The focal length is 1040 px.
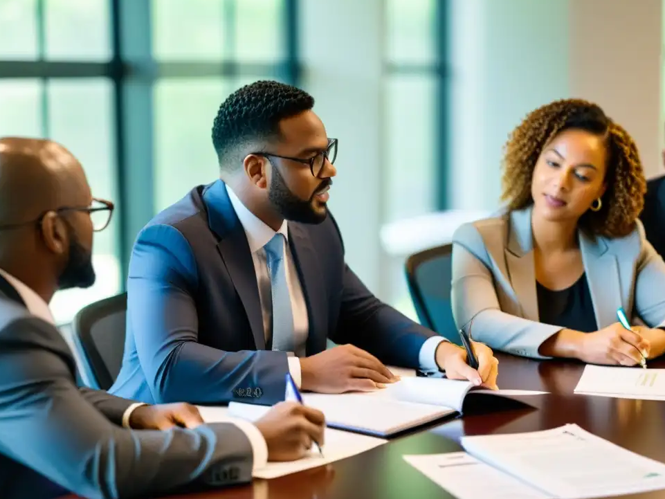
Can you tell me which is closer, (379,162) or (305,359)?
(305,359)

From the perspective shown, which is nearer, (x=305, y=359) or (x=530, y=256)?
(x=305, y=359)

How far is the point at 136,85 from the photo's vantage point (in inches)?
181

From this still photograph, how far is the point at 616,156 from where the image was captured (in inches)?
129

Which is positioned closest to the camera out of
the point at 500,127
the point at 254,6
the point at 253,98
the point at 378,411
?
the point at 378,411

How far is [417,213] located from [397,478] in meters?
5.31

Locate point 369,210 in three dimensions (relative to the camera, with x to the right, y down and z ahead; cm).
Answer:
(20, -21, 563)

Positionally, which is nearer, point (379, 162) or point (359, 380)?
point (359, 380)

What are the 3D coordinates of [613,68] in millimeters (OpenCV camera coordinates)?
(1676, -1077, 6225)

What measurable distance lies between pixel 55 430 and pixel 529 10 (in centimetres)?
521

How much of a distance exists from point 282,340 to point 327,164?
46 centimetres

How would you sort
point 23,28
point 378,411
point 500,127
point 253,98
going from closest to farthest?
1. point 378,411
2. point 253,98
3. point 23,28
4. point 500,127

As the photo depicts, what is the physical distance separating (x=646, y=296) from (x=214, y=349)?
1483mm

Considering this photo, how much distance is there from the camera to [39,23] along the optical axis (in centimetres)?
411

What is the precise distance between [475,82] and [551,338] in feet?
13.7

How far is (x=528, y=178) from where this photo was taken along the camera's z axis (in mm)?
3300

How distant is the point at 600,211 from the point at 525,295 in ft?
1.38

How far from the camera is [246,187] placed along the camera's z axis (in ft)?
8.57

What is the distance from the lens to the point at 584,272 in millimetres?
3207

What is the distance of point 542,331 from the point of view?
2.85 m

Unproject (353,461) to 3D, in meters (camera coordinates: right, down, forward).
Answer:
(0.04, 0.39, 1.92)

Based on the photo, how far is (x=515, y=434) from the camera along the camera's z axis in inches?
82.2

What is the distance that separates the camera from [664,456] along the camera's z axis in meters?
2.00
